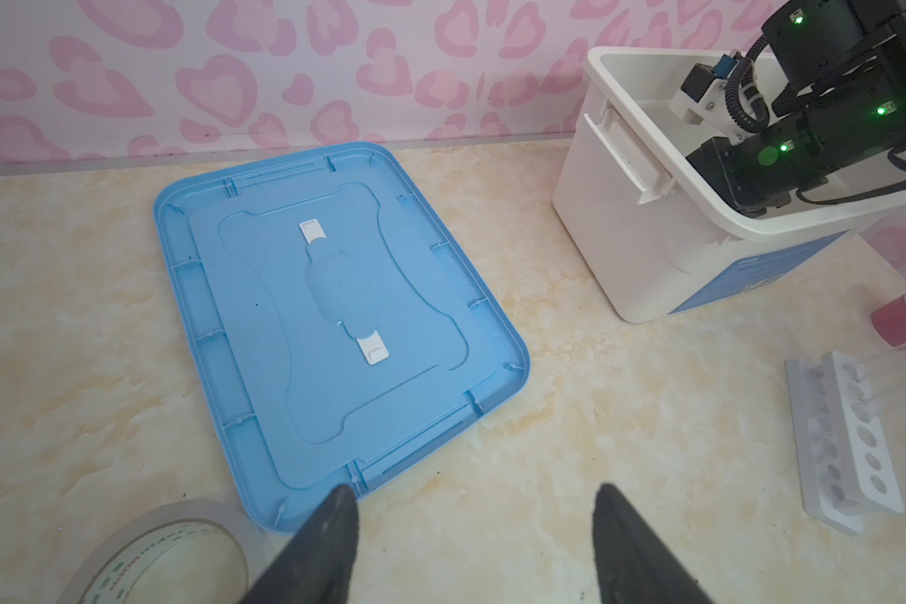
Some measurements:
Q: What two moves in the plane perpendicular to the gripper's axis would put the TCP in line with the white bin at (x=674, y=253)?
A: 17.8 cm right, 4.7 cm down.
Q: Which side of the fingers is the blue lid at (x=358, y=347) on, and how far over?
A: 9.6 cm left.
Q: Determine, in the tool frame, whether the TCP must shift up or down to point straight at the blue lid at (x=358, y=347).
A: Down.
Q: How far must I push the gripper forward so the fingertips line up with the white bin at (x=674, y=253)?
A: About 25.0 cm.
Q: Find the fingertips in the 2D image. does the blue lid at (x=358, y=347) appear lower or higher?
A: Higher.
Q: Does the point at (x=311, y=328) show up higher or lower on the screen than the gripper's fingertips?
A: Higher.
